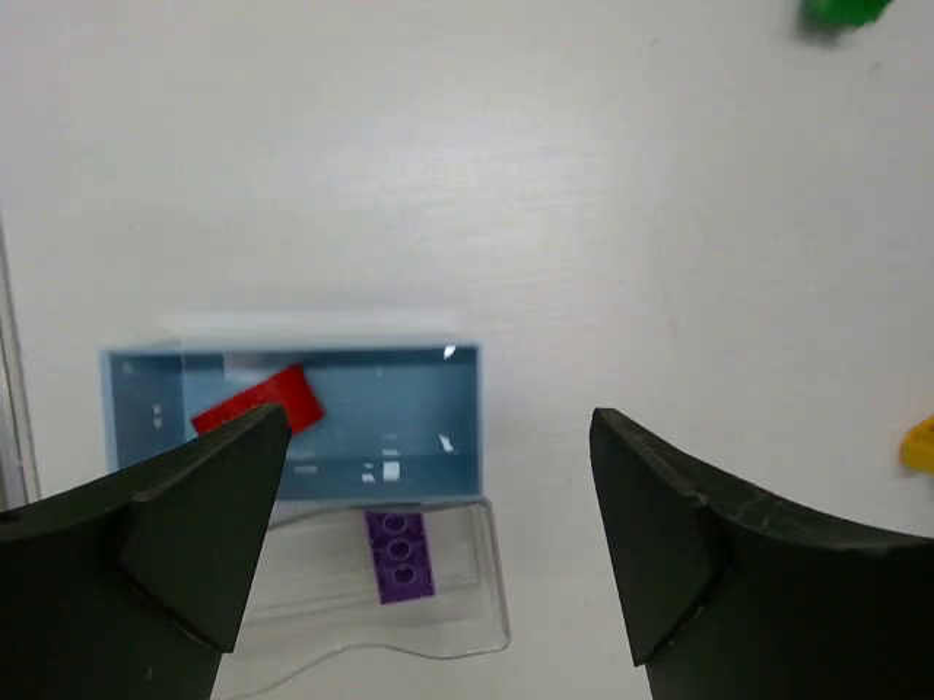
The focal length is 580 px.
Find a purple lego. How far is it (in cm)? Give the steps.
Position in the image: (399, 553)
Edge pixels: (373, 558), (428, 549)
Size in pixels = √((428 - 373)² + (558 - 549)²) = 56 px
Real size ≈ 3.0 cm
Depth = focal length × real size / size in pixels = 580 × 3.0 / 56 = 31.1 cm
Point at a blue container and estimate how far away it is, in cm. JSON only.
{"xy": [394, 401], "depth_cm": 32.5}
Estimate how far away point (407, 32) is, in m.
0.305
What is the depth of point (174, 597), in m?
0.094
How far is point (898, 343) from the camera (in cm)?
35.1
